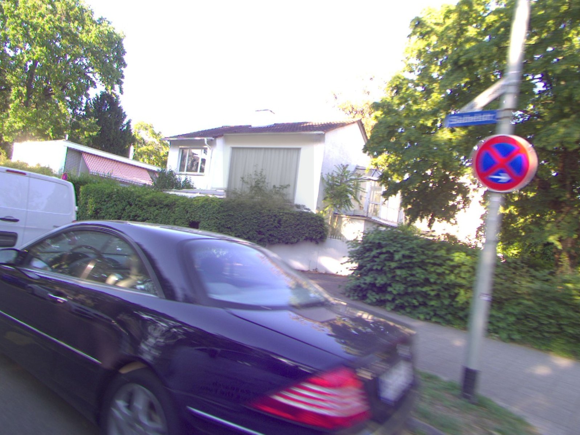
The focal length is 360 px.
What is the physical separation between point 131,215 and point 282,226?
6933mm

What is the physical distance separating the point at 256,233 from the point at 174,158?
1061 centimetres

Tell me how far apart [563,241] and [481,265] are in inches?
139

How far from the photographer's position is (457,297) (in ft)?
27.1

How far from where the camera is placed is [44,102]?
123 ft

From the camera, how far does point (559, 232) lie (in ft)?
26.9

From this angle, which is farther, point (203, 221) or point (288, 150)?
point (288, 150)

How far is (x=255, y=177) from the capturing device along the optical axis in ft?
64.2

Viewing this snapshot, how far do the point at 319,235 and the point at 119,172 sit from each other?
82.5 ft

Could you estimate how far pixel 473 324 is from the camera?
7490 mm

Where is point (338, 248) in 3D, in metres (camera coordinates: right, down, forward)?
(2.11, 1.32, 15.77)

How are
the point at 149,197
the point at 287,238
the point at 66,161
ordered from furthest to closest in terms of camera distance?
the point at 66,161, the point at 149,197, the point at 287,238

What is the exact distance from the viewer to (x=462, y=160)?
9978mm

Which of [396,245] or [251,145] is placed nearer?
[396,245]

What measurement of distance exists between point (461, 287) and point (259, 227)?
7653 mm

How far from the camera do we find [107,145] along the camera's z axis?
143 ft

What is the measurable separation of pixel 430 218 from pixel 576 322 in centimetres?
747

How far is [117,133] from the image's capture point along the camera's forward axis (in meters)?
44.3

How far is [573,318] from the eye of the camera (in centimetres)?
677

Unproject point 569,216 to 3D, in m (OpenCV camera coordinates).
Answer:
(6.66, -0.03, 8.61)

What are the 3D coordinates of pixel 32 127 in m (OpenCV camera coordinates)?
(-26.07, -8.78, 36.06)

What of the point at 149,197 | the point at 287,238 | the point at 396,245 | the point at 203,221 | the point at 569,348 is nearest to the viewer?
the point at 569,348

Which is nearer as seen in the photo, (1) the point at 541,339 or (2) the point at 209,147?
(1) the point at 541,339
